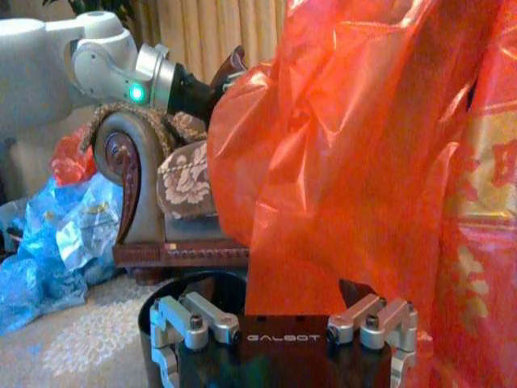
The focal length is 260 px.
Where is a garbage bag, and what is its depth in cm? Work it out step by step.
Location: (63, 256)
Endpoints: (18, 250), (113, 260)
Size in the image = √((113 - 18)² + (260 - 250)²) = 96 px
Real size ≈ 41.4 cm
Distance from the camera = focal length × real size / size in the image = 260 × 41.4 / 96 = 112.1 cm
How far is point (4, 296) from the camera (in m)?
1.020
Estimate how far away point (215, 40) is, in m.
2.398
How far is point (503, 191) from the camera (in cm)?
20.4
